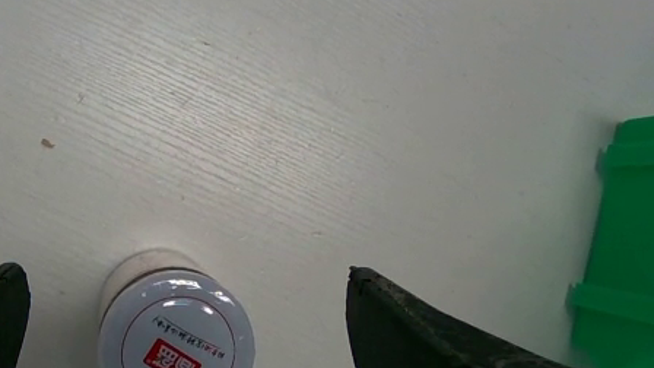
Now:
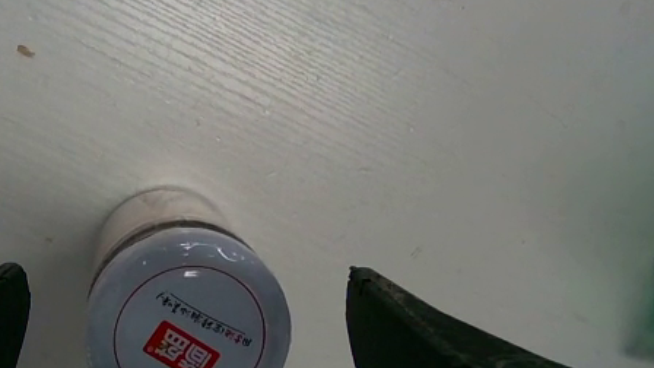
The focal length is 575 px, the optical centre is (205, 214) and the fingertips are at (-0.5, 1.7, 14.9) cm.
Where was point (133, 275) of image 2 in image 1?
[135, 304]
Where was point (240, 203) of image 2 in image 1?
[217, 261]
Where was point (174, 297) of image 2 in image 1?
[166, 320]
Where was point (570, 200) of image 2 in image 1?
[487, 257]
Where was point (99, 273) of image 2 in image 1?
[107, 310]
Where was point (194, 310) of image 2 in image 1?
[181, 330]
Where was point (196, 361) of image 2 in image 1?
out of view
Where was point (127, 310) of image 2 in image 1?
[131, 330]
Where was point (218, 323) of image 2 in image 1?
[199, 340]
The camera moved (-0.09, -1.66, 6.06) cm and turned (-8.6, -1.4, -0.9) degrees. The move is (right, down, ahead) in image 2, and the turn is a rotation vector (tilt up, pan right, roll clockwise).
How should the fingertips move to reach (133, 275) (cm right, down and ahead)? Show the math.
In image 1: (135, 304)
Lens distortion: small
Corrected for the turn = (135, 304) rotated by (8.6, 1.4, 0.9) degrees = (149, 216)
Disparity in y = 216 − 275 = -59 px
Pixels from centre = 216 − 214 = 2 px
Depth = (focal length × move down − pixels from centre × move ahead) / disparity = (575 × (-1.66) − 2 × 6.06) / (-59) = (-954.5 − 12.12) / (-59) = -966.62 / (-59) = 16.4 cm
Right of the camera = (x − centre x) × depth / focal length = (133 − 205) × 16.4 / 575 = -2.1 cm
Down from the camera = (y − centre y) × depth / focal length = (275 − 214) × 16.4 / 575 = 1.7 cm
From the fingertips = (right, down, depth) − fingertips = (-2.1, 1.7, 16.4) − (-0.5, 1.7, 14.9) = (-1.6, 0.0, 1.5) cm
If I closed now, would that point be between the fingertips? maybe
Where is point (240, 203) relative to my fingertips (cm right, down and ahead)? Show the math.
In image 1: (217, 261)
Lens distortion: small
Corrected for the turn = (217, 261) rotated by (8.6, 1.4, 0.9) degrees = (231, 175)
Disparity in y = 175 − 203 = -28 px
Pixels from centre = 175 − 214 = -39 px
Depth = (focal length × move down − pixels from centre × move ahead) / disparity = (575 × (-1.66) − (-39) × 6.06) / (-28) = (-954.5 − (-236.34)) / (-28) = -718.16 / (-28) = 25.6 cm
Right of the camera = (x − centre x) × depth / focal length = (240 − 205) × 25.6 / 575 = 1.6 cm
Down from the camera = (y − centre y) × depth / focal length = (203 − 214) × 25.6 / 575 = -0.5 cm
From the fingertips = (right, down, depth) − fingertips = (1.6, -0.5, 25.6) − (-0.5, 1.7, 14.9) = (2.1, -2.2, 10.7) cm
If I closed now, would that point be between the fingertips? no
